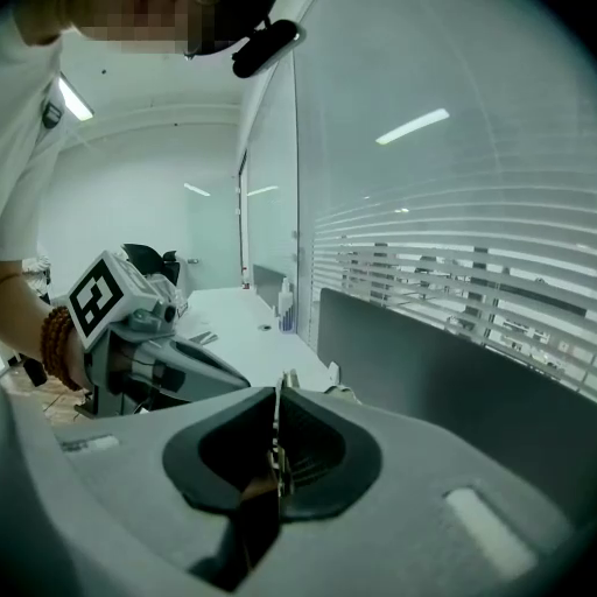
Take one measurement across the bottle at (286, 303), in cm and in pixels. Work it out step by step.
Physical size ~ 22.2 cm
Opposite edges: (286, 278), (286, 331)
Apparent size = 331 - 278 = 53 px
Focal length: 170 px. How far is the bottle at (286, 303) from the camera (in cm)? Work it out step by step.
Depth = focal length * physical size / apparent size = 170 * 22.2 / 53 = 71.2 cm
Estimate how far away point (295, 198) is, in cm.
62.2
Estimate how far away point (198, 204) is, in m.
2.031
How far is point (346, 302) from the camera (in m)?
0.392
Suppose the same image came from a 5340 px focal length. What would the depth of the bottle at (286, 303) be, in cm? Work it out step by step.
Depth = focal length * physical size / apparent size = 5340 * 22.2 / 53 = 2236.8 cm
